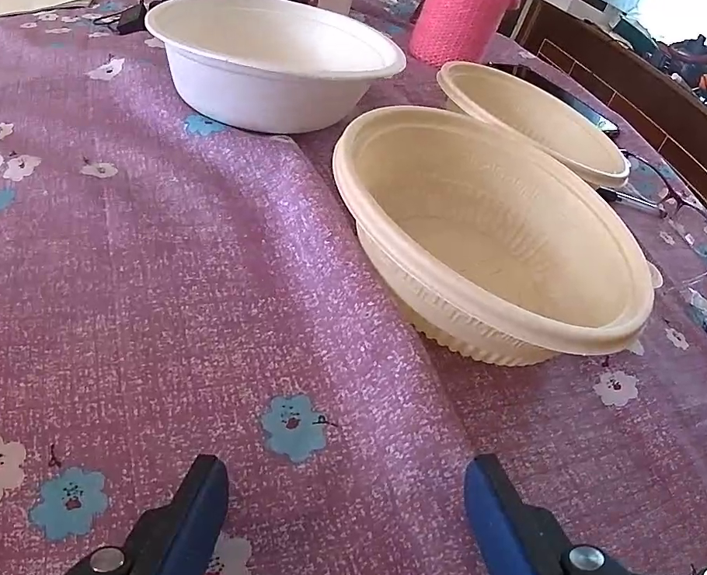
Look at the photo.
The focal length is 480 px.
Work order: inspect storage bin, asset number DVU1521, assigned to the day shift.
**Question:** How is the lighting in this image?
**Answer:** Soft daylight, brighter towards the top right

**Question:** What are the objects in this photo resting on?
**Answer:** A purple cloth with a flower pattern

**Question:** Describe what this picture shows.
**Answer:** A gripper's two fingers point toward a white bowl and two beige bowls on a flowered purple cloth, with a bright pink object, a pair of glasses and other items behind them.

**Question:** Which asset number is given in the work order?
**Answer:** DVU1521

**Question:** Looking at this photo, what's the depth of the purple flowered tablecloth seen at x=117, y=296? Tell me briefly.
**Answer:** That's 15.7 cm.

